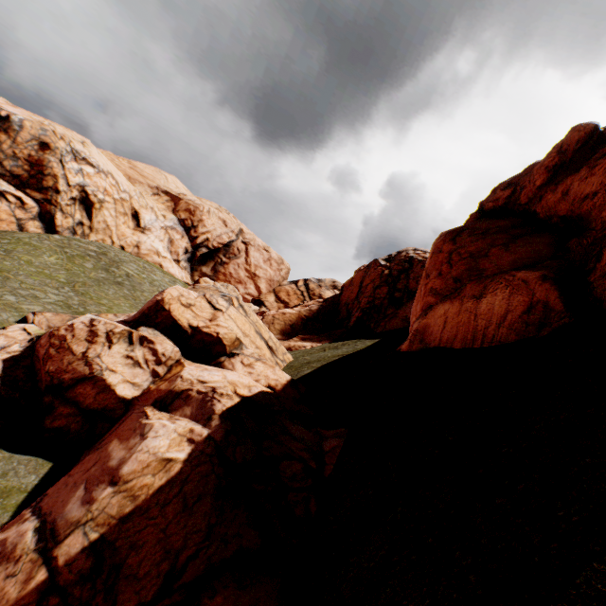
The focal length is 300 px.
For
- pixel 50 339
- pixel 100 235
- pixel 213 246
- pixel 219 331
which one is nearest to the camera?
pixel 50 339

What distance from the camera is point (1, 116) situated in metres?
30.8

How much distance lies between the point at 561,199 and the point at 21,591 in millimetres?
18117

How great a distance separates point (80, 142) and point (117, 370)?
1557 inches

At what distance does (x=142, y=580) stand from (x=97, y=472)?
3.02m

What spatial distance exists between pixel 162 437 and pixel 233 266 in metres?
55.4

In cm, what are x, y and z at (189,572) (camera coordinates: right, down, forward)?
(-230, 548, 616)

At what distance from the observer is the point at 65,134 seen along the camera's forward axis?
1416 inches

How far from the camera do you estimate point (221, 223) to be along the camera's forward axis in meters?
58.7

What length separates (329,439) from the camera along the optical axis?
9805 mm

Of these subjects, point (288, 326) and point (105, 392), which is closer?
point (105, 392)

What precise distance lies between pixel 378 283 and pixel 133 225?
1483 inches

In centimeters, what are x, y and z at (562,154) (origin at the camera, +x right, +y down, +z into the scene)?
(958, -546, 1116)

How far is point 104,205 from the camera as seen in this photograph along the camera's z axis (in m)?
38.5

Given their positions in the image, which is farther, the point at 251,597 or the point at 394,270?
the point at 394,270

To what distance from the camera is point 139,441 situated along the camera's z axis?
27.1 feet

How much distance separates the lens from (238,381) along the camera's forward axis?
12734mm

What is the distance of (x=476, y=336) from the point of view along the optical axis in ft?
37.6

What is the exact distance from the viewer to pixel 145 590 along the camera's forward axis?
231 inches

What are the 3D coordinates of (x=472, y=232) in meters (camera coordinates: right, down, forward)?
(7.48, -3.10, 13.34)

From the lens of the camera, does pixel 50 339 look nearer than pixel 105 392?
No

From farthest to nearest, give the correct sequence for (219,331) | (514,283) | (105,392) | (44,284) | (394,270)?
(394,270)
(44,284)
(219,331)
(105,392)
(514,283)

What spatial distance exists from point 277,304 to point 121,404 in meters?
51.4
